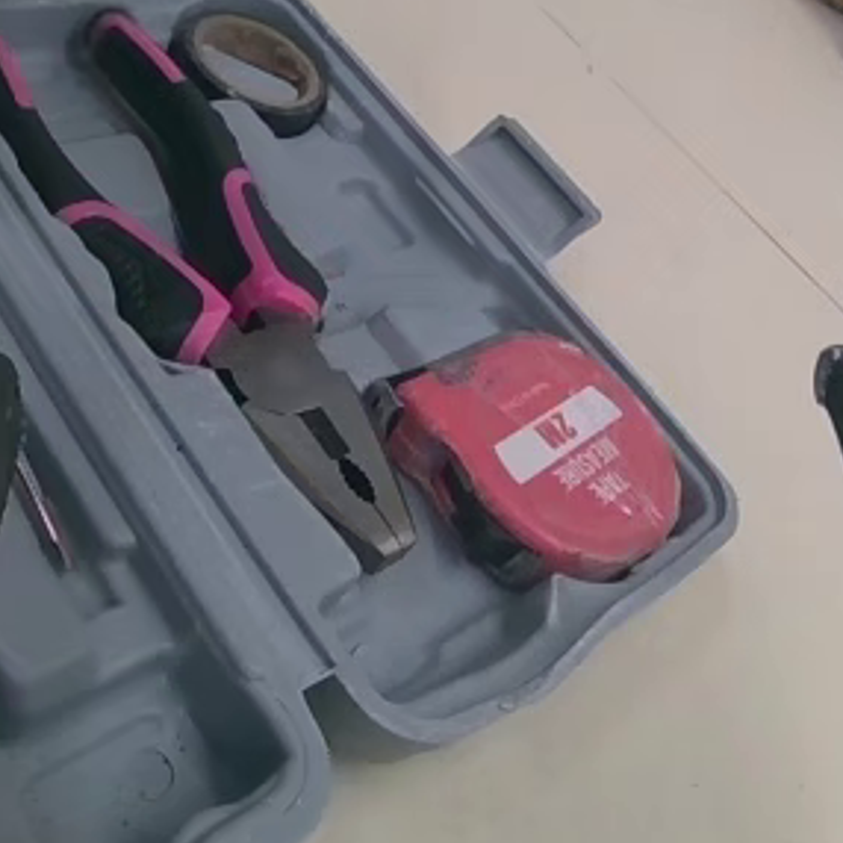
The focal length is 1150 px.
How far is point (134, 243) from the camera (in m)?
0.241
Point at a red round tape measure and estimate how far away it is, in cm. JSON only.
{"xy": [537, 455], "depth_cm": 24.4}
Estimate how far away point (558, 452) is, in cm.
24.6
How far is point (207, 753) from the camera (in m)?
0.181
